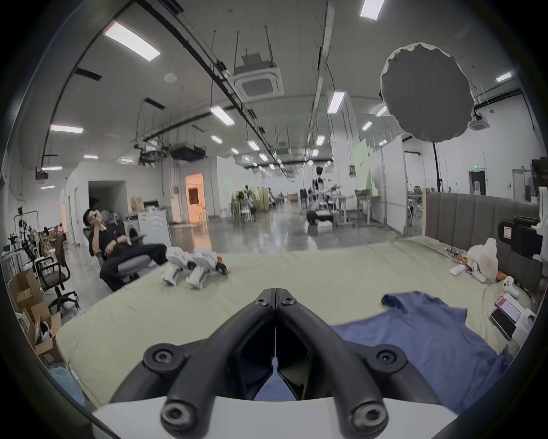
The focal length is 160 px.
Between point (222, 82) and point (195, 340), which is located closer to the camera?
point (195, 340)

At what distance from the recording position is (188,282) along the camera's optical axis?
626 mm

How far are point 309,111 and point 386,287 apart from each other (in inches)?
286.22

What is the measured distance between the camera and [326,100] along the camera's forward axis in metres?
5.132

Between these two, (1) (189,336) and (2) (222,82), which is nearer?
(1) (189,336)

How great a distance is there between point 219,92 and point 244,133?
3.024 meters

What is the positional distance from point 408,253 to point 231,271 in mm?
1029

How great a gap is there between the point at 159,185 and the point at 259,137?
5.155 m

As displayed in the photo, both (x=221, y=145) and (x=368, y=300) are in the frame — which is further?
(x=221, y=145)

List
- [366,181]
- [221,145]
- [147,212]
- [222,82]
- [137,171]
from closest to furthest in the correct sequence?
[147,212]
[222,82]
[366,181]
[137,171]
[221,145]

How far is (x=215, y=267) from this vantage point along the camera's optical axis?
75.7cm

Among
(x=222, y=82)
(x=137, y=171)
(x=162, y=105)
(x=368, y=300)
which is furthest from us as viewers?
(x=137, y=171)

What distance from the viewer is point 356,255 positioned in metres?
0.868

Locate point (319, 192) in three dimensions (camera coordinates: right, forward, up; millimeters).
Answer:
(1136, 3933, 691)

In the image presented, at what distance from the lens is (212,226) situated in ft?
18.052

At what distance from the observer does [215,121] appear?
5.797 m

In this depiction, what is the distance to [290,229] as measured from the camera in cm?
398.7

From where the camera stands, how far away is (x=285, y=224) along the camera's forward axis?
4.697 metres

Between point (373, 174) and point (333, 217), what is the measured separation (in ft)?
5.165

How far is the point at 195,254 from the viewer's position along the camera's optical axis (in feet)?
2.356

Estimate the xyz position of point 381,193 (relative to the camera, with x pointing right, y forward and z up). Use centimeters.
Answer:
(245.6, 317.2, 59.8)

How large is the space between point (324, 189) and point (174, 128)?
5235mm

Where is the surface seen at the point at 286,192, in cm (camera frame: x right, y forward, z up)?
(53.1, 722.2, 124.0)
